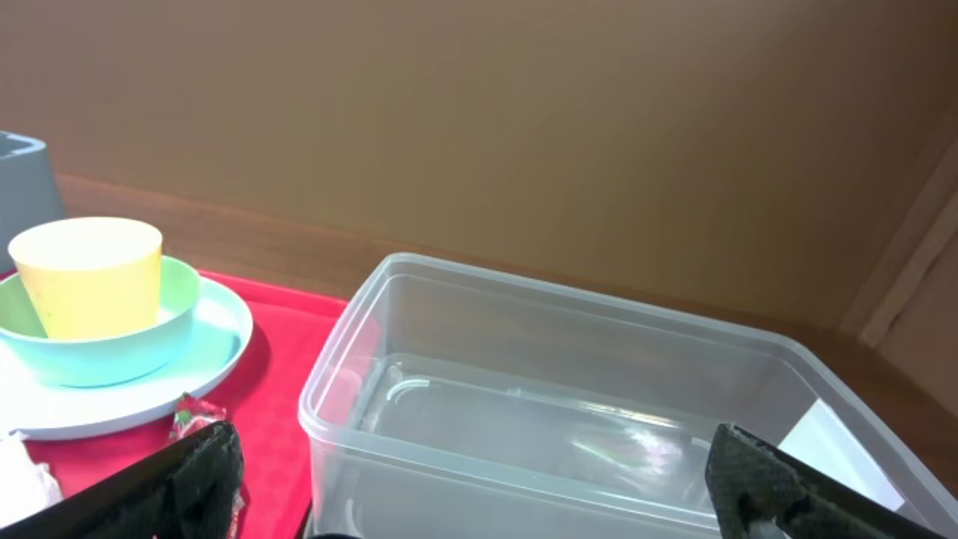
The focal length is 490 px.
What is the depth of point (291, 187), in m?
0.606
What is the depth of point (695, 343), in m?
0.359
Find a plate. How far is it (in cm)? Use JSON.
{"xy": [54, 412], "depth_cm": 28.8}
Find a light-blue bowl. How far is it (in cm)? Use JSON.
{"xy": [78, 361], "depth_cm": 29.6}
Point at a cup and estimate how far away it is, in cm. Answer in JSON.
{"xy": [84, 256], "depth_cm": 29.2}
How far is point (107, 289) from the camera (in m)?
0.293
